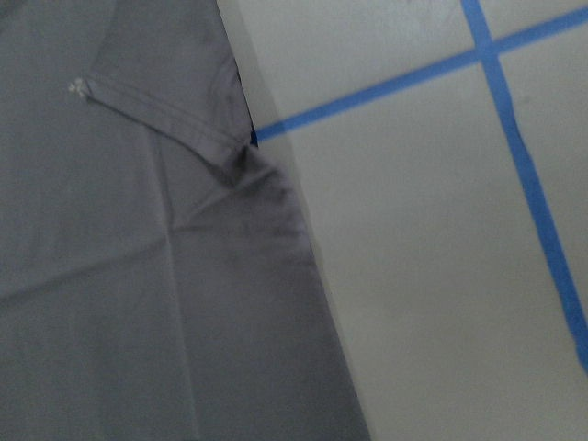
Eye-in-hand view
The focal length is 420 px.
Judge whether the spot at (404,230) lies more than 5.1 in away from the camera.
yes
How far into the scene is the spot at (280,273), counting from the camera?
0.295 m
